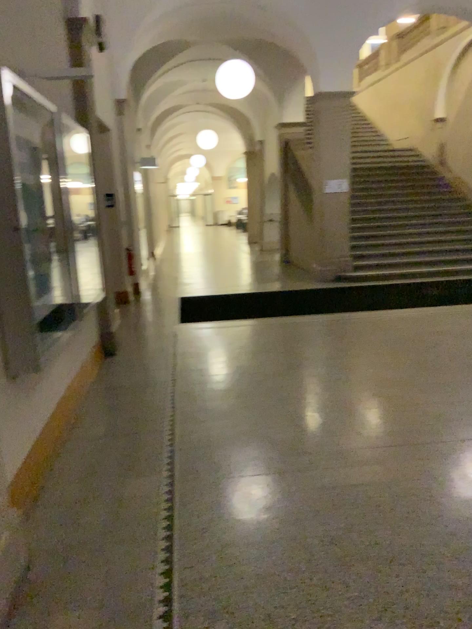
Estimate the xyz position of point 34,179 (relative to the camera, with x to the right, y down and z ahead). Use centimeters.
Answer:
(-105, -67, 275)

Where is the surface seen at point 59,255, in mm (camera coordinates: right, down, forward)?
(-1101, -326, 3281)

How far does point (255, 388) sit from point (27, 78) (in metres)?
2.76

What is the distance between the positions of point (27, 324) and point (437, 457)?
2.42 m

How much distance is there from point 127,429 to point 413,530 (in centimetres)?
199

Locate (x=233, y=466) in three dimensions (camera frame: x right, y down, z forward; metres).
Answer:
(-0.01, 0.93, 3.07)

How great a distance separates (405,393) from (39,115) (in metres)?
3.21

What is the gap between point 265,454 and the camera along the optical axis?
321cm

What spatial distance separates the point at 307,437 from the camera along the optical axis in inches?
135

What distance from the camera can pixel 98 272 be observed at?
4676mm

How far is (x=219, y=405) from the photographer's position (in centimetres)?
400

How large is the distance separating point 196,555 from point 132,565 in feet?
0.91

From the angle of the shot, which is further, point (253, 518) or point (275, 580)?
point (253, 518)

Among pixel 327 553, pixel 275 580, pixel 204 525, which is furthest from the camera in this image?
pixel 204 525

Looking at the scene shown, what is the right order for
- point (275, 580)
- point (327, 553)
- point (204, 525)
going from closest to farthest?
1. point (275, 580)
2. point (327, 553)
3. point (204, 525)

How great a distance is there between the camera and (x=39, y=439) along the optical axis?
2.82 metres

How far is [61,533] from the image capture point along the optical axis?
8.26 ft

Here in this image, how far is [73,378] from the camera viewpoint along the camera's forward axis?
391cm

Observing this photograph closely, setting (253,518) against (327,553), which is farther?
(253,518)

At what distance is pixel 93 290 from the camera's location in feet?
13.6

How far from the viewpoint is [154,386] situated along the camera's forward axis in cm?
447

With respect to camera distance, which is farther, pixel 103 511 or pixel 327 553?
pixel 103 511

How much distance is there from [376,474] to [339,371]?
1804 mm
